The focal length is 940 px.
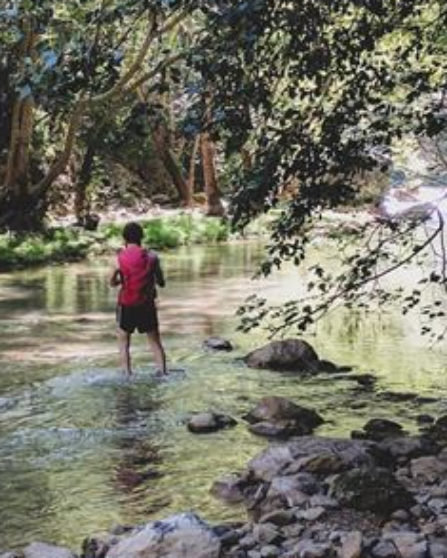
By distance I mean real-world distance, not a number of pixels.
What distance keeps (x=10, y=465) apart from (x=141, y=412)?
1.94 metres

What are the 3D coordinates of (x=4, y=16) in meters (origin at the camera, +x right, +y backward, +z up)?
(-1.33, -5.66, 1.60)

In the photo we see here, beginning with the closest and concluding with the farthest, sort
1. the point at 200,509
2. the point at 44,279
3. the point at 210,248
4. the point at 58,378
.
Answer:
the point at 200,509 < the point at 58,378 < the point at 44,279 < the point at 210,248

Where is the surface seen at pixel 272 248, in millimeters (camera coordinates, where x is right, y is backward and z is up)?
(393, -7682, 245)

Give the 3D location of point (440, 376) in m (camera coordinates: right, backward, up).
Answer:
(2.37, -10.64, -1.07)

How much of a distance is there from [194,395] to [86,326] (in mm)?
4778

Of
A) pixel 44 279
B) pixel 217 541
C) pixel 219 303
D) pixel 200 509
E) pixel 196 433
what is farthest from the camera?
pixel 44 279

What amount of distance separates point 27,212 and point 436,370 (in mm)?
16974

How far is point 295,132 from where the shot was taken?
23.7ft

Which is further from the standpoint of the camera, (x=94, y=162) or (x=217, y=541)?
(x=94, y=162)

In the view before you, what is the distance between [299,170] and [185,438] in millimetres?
2542

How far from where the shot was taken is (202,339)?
13006mm

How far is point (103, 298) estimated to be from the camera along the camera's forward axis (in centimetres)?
1758

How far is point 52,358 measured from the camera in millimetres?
11757

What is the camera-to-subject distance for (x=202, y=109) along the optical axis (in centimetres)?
682

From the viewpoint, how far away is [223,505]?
6.43 m

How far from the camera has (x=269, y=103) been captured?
272 inches

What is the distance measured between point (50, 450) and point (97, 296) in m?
10.1

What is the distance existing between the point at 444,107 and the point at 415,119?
10.0 inches

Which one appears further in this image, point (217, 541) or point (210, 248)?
point (210, 248)

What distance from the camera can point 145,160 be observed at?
137 ft

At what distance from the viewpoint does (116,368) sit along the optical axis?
11.1 m

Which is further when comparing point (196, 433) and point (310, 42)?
point (196, 433)
